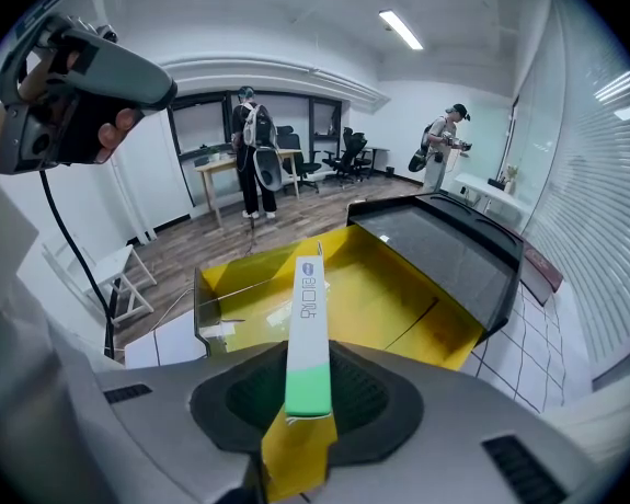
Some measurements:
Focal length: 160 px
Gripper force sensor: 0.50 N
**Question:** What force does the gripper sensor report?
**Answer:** The gripper sensor reports 0.50 N.

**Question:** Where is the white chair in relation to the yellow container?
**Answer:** To the left of it

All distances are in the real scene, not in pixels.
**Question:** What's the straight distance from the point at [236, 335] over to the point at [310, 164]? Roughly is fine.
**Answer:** Going straight from the point at [236, 335] to the point at [310, 164] covers 3022 millimeters.

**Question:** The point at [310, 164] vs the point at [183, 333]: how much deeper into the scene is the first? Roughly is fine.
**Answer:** The point at [310, 164] sits deeper in the scene than the point at [183, 333], by 2564 millimeters.

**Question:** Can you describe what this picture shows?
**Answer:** A gripper holds a slim white and green box over an open yellow and black container, while two people with backpacks stand farther back in a white-walled room.

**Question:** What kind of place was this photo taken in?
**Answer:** It was taken indoors, in an office-like room with white walls and a wood-look floor.

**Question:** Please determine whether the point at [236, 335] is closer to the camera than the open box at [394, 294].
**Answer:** yes

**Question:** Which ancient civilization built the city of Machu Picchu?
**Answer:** Machu Picchu was built by the Inca civilization.

